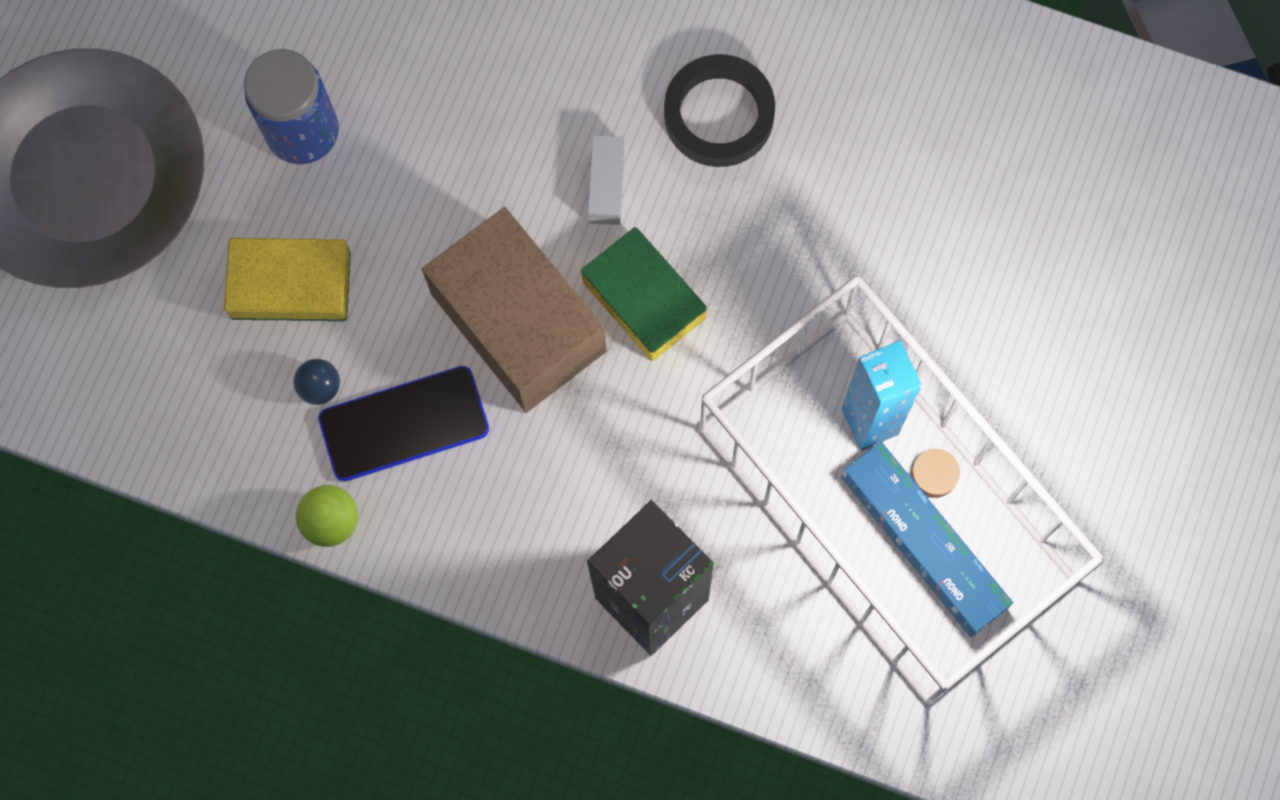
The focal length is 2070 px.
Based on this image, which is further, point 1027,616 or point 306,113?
point 306,113

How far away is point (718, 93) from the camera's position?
201.1 cm

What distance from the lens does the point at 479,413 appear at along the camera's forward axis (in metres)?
1.928

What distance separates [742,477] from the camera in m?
1.910

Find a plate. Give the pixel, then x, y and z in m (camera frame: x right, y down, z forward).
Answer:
(93, 167), at (-0.527, -0.224, 1.997)

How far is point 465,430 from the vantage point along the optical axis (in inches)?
75.77

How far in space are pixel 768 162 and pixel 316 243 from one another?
0.438 m

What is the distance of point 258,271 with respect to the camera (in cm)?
194.0

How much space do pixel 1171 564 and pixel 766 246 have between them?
0.478 meters

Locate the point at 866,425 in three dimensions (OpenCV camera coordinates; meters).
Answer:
(0.202, 0.023, 1.845)

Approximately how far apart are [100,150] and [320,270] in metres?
0.260

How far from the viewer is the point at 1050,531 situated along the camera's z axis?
1839 millimetres

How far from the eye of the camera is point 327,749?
2505mm

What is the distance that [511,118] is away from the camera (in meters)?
2.008

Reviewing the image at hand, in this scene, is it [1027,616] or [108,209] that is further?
[108,209]

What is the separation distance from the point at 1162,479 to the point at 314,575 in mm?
1103

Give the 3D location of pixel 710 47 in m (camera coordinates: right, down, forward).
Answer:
(0.069, -0.345, 2.023)

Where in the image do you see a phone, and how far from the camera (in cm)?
[403, 423], 192.7 cm

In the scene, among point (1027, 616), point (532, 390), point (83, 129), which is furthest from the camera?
point (83, 129)
